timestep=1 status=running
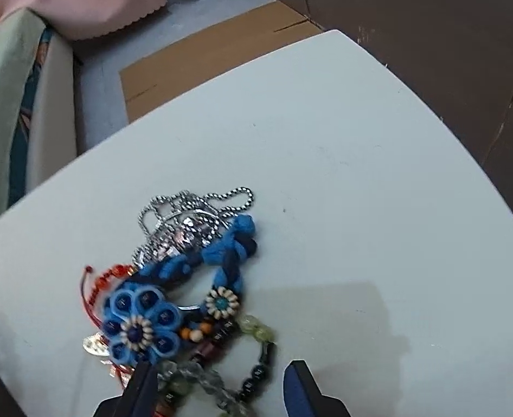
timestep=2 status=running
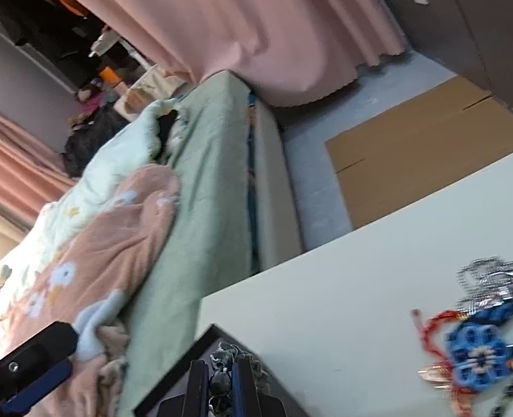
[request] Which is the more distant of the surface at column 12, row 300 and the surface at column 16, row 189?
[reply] The surface at column 16, row 189.
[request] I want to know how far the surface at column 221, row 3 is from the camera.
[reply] 128.5 centimetres.
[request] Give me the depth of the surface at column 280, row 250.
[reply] 71.3 centimetres.
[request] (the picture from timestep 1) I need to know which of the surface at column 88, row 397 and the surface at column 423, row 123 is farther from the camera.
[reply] The surface at column 423, row 123.
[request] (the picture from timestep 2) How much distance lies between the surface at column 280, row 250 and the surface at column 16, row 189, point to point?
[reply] 201.8 centimetres.
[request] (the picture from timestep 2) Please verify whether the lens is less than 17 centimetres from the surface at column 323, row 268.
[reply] No.
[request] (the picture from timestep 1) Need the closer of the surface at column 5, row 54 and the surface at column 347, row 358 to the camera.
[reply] The surface at column 347, row 358.
